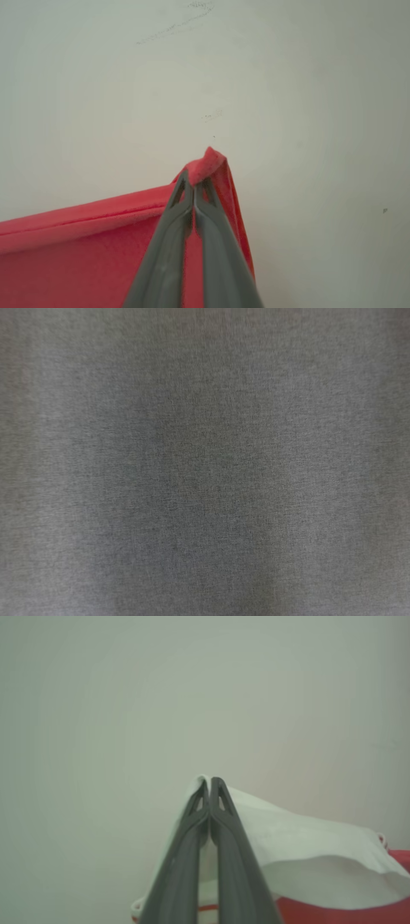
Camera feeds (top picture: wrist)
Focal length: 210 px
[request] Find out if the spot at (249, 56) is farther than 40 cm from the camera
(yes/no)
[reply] no
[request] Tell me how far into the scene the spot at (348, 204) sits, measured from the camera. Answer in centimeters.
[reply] about 26 cm
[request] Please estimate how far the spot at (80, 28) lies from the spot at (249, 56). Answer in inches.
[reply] about 10 in
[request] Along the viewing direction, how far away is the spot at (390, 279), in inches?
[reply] about 10 in
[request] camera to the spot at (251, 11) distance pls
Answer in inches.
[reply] about 11 in
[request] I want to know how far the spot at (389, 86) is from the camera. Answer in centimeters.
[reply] about 25 cm
